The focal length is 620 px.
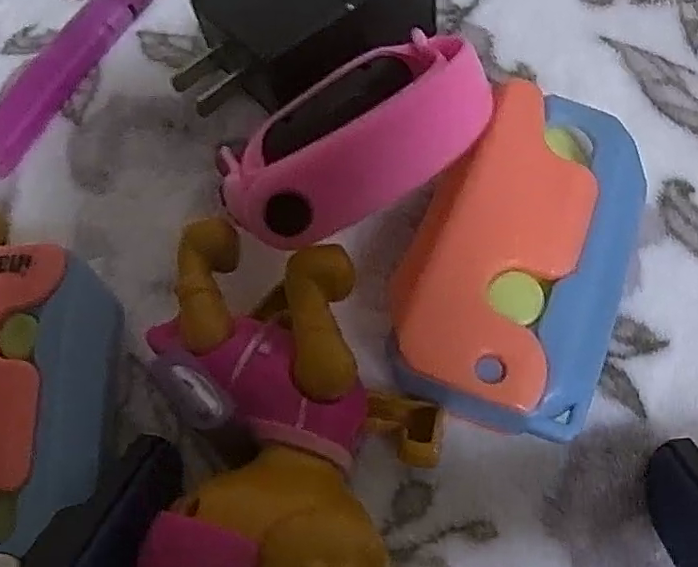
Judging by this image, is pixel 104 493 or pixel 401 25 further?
pixel 401 25

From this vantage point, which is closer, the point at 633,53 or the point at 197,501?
the point at 197,501

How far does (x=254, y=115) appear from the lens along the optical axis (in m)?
0.15

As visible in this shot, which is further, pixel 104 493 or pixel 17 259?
pixel 17 259

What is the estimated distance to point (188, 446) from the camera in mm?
119

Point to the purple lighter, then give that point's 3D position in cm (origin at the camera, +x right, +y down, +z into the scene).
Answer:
(62, 72), at (-8.6, -6.1, 16.2)

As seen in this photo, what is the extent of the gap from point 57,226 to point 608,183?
5.18 inches

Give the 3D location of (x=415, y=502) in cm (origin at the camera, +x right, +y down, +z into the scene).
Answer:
(1.2, 4.2, 11.1)

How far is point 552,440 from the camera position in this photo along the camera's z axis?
11.3 cm

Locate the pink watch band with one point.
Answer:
(386, 122)

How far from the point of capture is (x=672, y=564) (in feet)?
0.33

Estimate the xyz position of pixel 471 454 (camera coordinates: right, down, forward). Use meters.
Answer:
(0.023, 0.033, 0.114)

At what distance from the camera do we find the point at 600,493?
4.23 inches

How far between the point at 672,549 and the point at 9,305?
13.7 cm

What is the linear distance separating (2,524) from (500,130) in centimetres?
12.6

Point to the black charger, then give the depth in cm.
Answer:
(316, 2), 13.5 cm

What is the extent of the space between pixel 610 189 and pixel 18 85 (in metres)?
0.17

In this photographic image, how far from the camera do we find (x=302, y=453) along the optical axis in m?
0.10

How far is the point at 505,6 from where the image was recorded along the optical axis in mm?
165

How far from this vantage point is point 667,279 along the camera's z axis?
0.12 m
